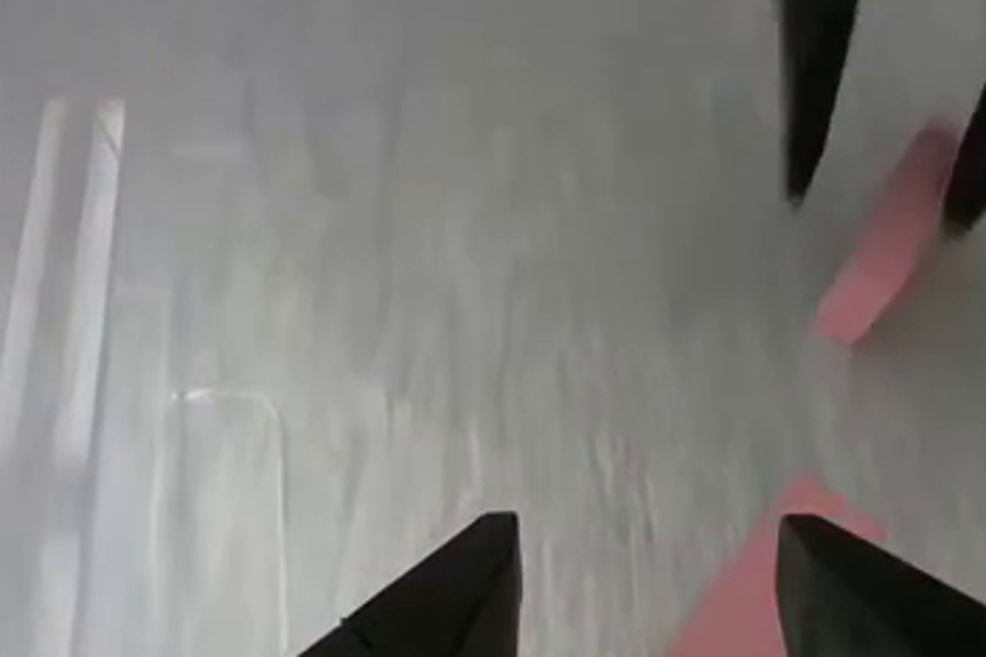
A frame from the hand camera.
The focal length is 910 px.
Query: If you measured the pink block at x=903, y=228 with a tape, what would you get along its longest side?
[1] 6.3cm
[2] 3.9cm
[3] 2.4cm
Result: [1]
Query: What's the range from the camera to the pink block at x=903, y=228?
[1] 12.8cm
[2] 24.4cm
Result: [2]
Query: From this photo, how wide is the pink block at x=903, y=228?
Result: 1.8cm
